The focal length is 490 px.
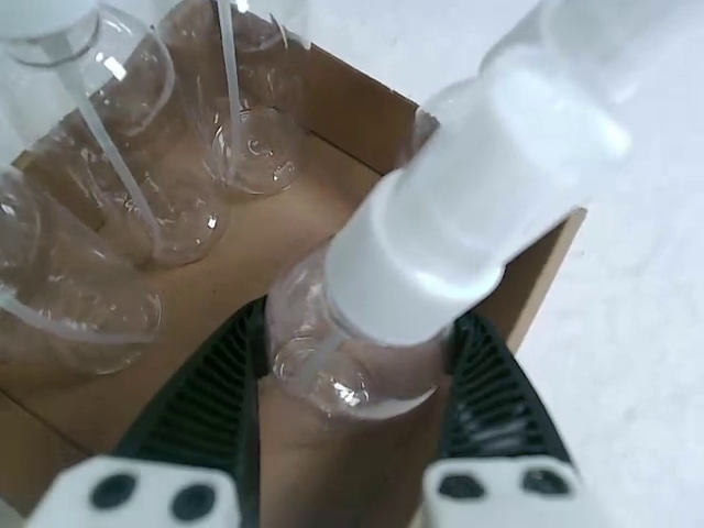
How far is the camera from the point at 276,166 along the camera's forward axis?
191mm

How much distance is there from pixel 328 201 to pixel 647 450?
5.81 inches

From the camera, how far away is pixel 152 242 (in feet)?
0.593

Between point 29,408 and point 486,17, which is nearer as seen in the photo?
point 29,408

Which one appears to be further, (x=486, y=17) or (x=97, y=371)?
(x=486, y=17)

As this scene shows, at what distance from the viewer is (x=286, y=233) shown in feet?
0.619

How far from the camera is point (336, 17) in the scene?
0.737 feet

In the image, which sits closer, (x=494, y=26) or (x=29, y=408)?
(x=29, y=408)

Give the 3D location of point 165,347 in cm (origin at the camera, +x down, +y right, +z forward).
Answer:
(2.9, -6.9, 17.4)

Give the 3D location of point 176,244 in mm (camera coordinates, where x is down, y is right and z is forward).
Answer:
(-7, -67, 180)

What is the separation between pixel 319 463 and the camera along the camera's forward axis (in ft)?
0.557

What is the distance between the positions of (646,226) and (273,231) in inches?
5.88

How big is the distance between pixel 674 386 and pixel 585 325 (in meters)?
0.039

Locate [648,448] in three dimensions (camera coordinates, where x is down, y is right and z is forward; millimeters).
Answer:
(66, 102, 178)

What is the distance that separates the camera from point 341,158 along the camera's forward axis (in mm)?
200

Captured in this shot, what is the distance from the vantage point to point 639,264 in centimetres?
19.6

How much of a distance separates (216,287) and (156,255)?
24mm

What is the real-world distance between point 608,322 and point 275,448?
131 mm

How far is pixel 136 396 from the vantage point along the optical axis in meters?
0.169

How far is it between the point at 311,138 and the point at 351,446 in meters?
0.119

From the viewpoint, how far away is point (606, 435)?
0.584 feet
